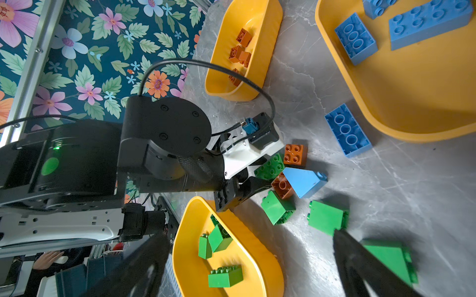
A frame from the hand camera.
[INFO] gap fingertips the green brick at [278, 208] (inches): 6.9
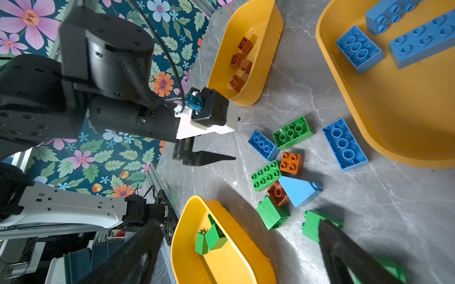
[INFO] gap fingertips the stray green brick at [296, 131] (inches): 8.5
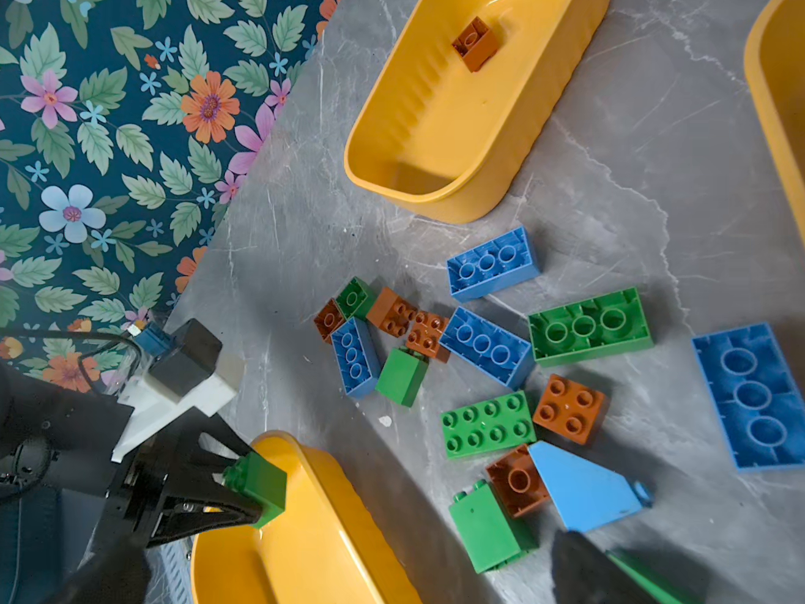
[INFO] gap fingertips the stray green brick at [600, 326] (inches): 9.2
